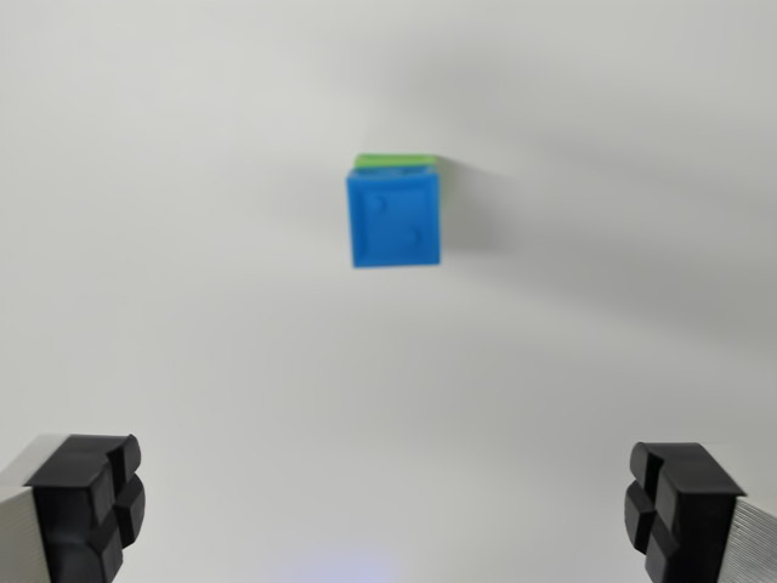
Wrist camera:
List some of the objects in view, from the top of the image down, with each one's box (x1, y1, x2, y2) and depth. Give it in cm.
- green block: [355, 154, 437, 169], 41.8 cm
- blue block: [347, 166, 441, 267], 36.2 cm

